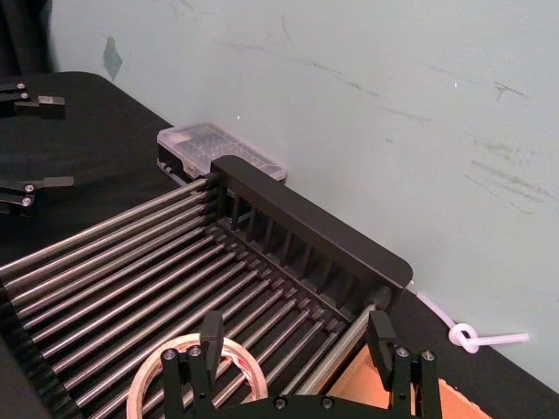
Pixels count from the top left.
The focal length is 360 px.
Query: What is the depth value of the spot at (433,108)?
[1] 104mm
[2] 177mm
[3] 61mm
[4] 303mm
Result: 4
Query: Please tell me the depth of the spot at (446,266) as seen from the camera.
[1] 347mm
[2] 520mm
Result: 1
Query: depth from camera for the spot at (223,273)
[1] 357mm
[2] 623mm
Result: 1
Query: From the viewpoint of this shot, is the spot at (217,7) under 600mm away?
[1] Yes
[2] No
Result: 1
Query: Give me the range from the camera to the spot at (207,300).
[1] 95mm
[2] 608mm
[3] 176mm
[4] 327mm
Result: 4
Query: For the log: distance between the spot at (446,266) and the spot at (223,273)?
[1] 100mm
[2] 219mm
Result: 2
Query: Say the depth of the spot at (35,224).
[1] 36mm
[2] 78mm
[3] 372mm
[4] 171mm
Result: 3
